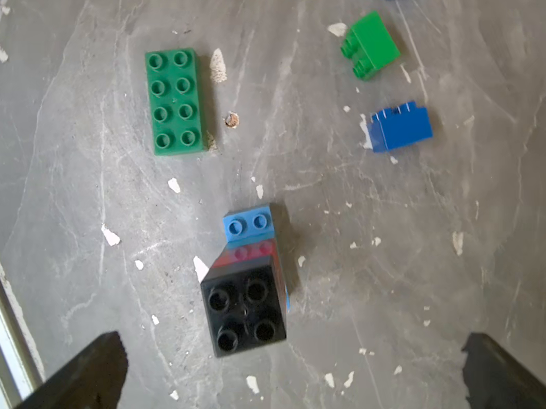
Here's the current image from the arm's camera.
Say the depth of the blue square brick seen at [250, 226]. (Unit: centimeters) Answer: 22.9 cm.
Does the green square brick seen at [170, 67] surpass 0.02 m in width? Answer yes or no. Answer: Yes.
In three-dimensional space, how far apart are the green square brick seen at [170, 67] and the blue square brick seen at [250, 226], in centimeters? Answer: 10.9 cm.
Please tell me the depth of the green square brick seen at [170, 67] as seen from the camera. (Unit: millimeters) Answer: 226 mm.
